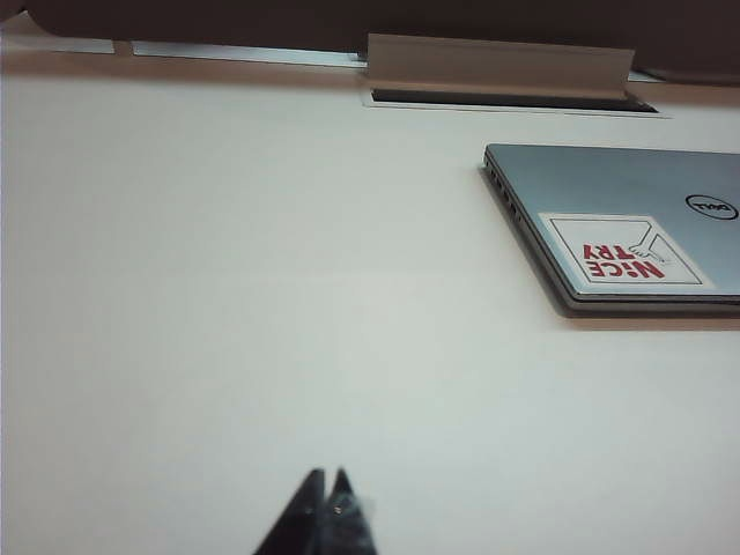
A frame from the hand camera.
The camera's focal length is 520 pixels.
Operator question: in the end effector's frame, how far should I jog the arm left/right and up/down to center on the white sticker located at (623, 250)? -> Right 17.4 centimetres and down 7.8 centimetres
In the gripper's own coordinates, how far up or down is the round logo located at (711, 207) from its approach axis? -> Down 7.6 centimetres
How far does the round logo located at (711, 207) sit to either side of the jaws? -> Right 27.3 centimetres
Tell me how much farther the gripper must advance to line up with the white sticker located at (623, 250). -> Approximately 26.2 centimetres
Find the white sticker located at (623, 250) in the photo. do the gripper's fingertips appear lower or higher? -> Lower
